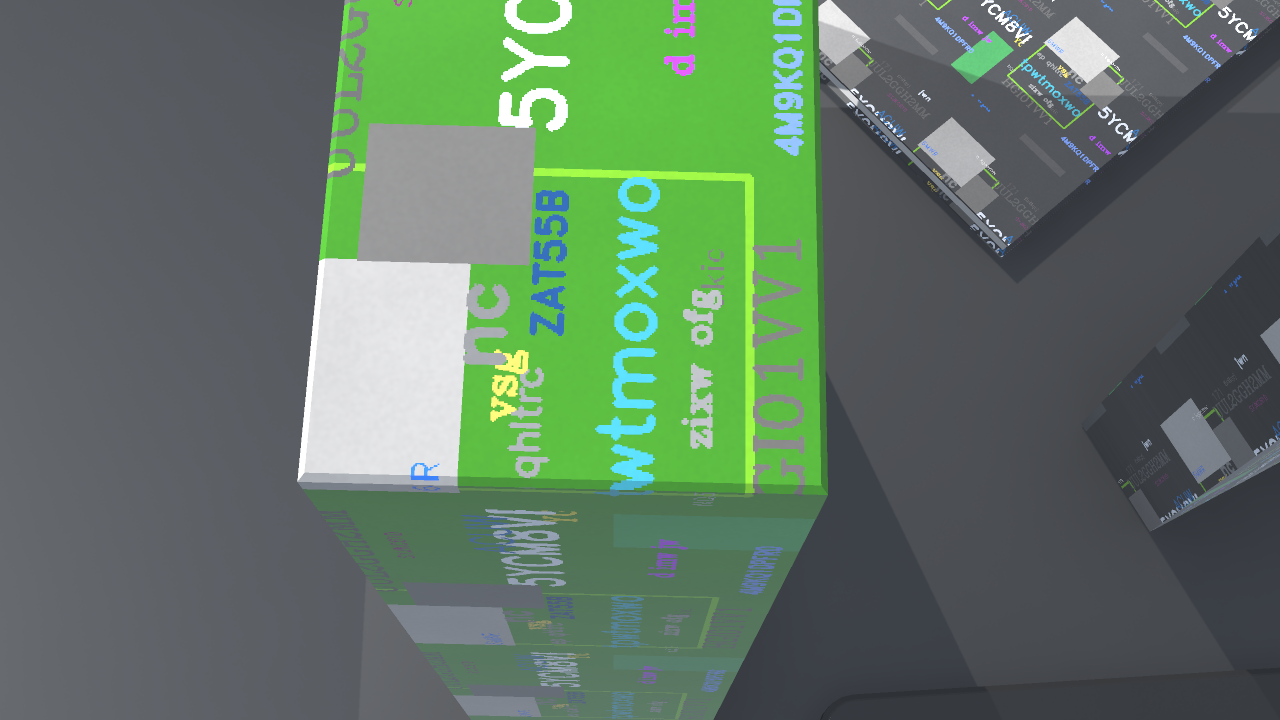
whats closer to the camera the surface at column 624, row 78 or the surface at column 1111, row 100
The surface at column 624, row 78
between the surface at column 631, row 105 and the surface at column 558, row 680 which is further from camera
The surface at column 558, row 680
Give the depth of the surface at column 603, row 573 relative to the camera. [m]
Approximately 0.202 m
How far from the camera would you say the surface at column 1089, row 685 is (m)?
Approximately 0.434 m
What's the camera depth reading for the surface at column 698, row 93 (m)?
Approximately 0.177 m
